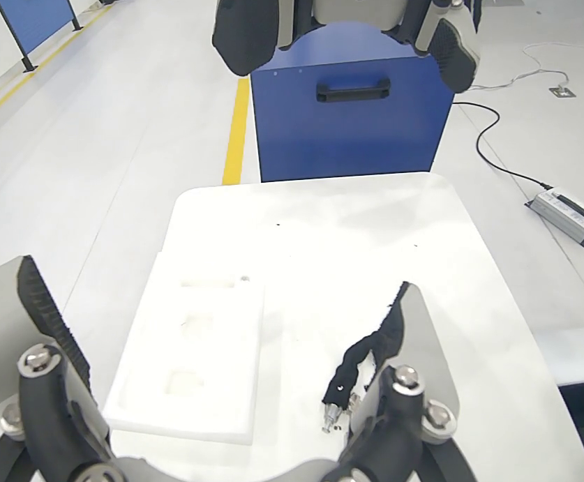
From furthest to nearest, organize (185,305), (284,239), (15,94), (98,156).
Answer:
(15,94)
(98,156)
(284,239)
(185,305)

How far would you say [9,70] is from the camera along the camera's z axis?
331.2 cm

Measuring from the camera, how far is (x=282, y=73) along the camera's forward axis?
0.71m

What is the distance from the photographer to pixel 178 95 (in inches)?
104.17

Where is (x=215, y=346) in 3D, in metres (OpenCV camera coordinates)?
(-0.109, 0.153, 0.466)

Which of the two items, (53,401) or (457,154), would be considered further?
(457,154)

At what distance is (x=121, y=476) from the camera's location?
5.2 cm

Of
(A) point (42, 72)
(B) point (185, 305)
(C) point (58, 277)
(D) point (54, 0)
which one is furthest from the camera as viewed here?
(D) point (54, 0)

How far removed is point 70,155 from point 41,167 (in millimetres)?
211

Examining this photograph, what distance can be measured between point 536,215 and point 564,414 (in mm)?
1392

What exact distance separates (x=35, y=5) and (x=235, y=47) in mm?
5369

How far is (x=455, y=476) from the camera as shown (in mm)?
73

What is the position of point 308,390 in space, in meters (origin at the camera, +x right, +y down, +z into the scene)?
(0.025, 0.207, 0.460)

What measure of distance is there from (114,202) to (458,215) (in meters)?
1.67

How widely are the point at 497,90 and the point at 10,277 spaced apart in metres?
2.87

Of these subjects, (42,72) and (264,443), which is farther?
(42,72)

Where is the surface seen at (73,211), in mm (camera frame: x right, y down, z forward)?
(-1213, -176, 1697)

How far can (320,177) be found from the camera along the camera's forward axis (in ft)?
2.86

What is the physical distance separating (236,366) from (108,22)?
5858mm

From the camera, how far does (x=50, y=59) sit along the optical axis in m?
3.72

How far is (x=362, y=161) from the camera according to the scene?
0.84m

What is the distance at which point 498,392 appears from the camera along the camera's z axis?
1.523ft

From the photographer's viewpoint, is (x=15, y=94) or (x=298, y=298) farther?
(x=15, y=94)
